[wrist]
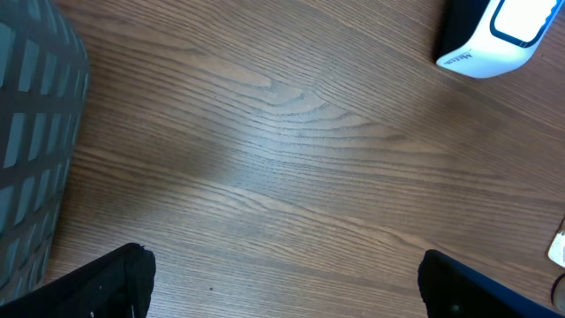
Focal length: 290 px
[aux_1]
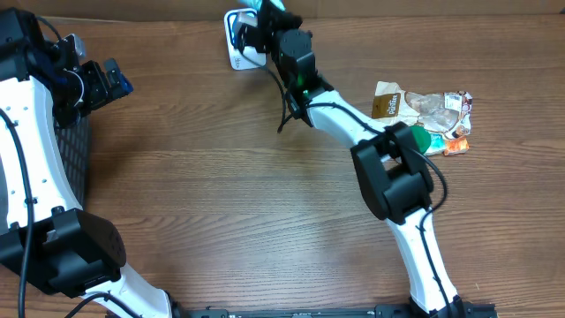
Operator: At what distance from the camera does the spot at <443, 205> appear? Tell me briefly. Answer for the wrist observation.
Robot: About 39.3 centimeters from the camera.
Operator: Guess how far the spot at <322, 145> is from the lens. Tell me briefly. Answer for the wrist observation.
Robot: Estimated at 33.2 centimeters.
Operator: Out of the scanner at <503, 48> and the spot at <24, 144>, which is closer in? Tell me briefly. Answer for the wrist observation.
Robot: The spot at <24, 144> is closer to the camera.
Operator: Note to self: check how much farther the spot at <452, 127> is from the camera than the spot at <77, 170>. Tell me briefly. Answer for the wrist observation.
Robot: Looks like 11.4 centimeters.
